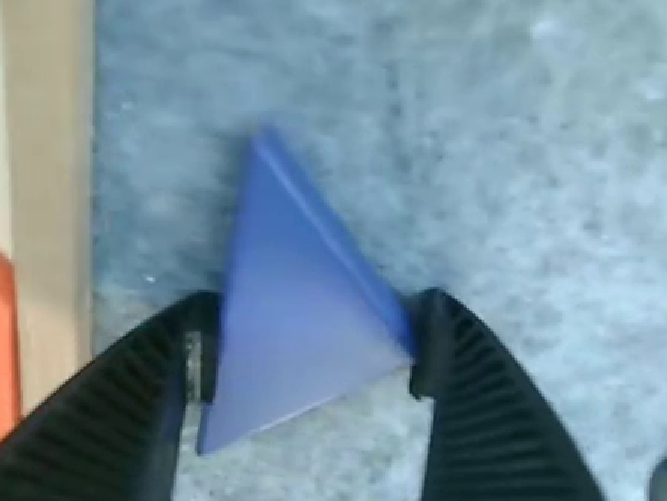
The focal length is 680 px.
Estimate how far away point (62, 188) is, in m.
0.10
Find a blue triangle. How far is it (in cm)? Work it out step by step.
Location: (283, 262)
Edges: (224, 289), (407, 316)
Apparent size = √((407 - 224)² + (316 - 289)²) = 185 px
True size ≈ 3.0 cm
Distance from the camera = focal length · true size / apparent size = 680 · 3.0 / 185 = 11.0 cm
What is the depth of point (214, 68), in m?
0.10
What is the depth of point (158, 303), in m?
0.12
